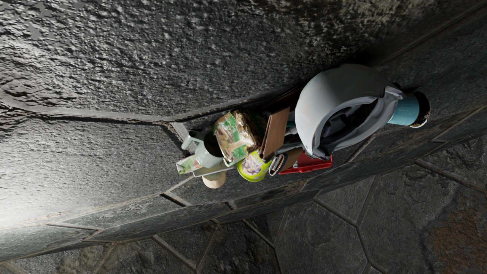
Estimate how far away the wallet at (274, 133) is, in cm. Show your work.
Edges: (281, 109), (267, 160)
Physical size ≈ 12.7 cm
Apparent size = √((281 - 267)² + (160 - 109)²) = 53 px
Focal length ≈ 350 px
Depth = focal length × physical size / apparent size = 350 × 12.7 / 53 = 83.9 cm
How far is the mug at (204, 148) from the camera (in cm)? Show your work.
Edges: (188, 132), (221, 161)
Physical size ≈ 11.8 cm
Apparent size = √((221 - 188)² + (161 - 132)²) = 44 px
Depth = focal length × physical size / apparent size = 350 × 11.8 / 44 = 93.9 cm
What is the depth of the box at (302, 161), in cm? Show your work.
Edges: (281, 170), (330, 166)
Physical size ≈ 17.0 cm
Apparent size = √((330 - 281)² + (170 - 166)²) = 49 px
Depth = focal length × physical size / apparent size = 350 × 17.0 / 49 = 121.4 cm
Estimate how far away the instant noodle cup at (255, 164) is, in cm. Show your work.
Edges: (259, 150), (239, 174)
Physical size ≈ 10.2 cm
Apparent size = √((259 - 239)² + (174 - 150)²) = 31 px
Depth = focal length × physical size / apparent size = 350 × 10.2 / 31 = 115.2 cm
